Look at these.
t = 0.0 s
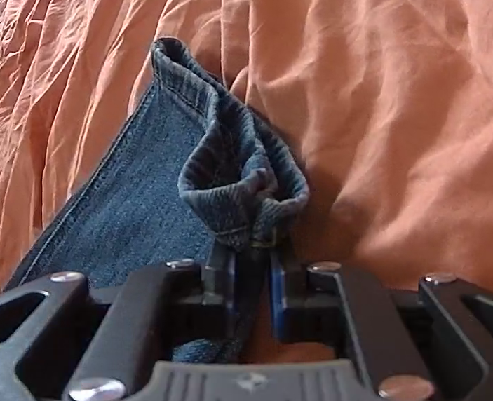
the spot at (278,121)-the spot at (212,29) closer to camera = the spot at (278,121)
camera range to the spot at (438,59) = 0.16 metres
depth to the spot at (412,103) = 0.17 metres
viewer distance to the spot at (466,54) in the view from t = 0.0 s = 0.15 metres
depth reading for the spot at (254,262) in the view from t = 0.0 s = 0.14 metres
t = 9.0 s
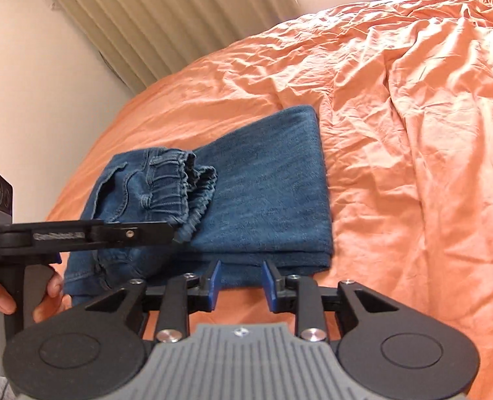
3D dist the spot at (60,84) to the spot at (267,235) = 1.76 metres
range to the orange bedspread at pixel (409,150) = 0.20 metres
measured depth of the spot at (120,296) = 0.07 metres
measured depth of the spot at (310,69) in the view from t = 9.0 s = 0.40 metres
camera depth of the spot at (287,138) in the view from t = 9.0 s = 0.30 metres
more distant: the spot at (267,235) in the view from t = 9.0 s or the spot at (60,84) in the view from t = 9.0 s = the spot at (60,84) in the view from t = 9.0 s
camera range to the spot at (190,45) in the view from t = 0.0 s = 0.29 metres
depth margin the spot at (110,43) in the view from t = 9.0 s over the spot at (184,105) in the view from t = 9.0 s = 0.83 metres
